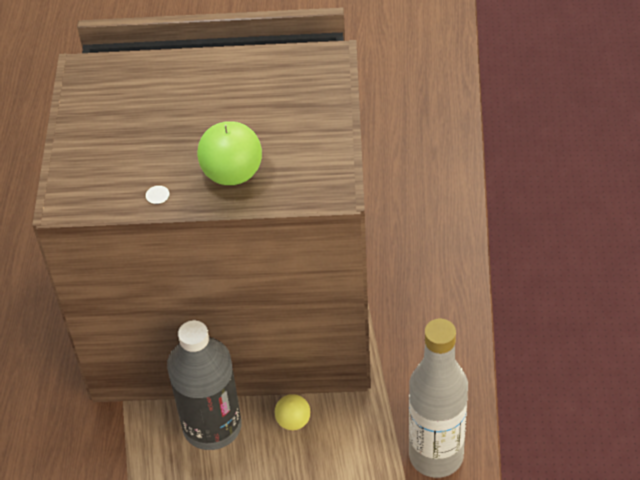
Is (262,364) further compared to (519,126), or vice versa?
(519,126)

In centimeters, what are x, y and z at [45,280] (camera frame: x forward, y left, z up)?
(167.7, 34.0, -5.0)

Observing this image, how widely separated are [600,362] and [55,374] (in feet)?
3.78

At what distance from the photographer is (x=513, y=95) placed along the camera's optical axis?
284.1 centimetres

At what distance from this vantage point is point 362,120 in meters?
1.83

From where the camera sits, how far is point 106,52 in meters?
1.48

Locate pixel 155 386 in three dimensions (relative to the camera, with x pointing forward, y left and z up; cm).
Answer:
(153.6, 18.6, -16.6)

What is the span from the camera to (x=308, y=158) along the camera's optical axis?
1360mm

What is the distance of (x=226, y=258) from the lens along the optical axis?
136.0 centimetres

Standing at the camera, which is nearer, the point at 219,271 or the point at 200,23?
the point at 219,271

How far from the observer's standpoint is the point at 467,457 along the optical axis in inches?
58.61

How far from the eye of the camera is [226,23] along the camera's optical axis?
59.83 inches

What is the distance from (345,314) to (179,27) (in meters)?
0.38

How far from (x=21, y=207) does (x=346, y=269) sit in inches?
22.29

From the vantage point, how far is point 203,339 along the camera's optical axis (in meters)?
1.39

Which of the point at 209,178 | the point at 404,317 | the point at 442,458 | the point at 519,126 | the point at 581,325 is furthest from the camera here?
the point at 519,126

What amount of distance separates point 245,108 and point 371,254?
1.116ft
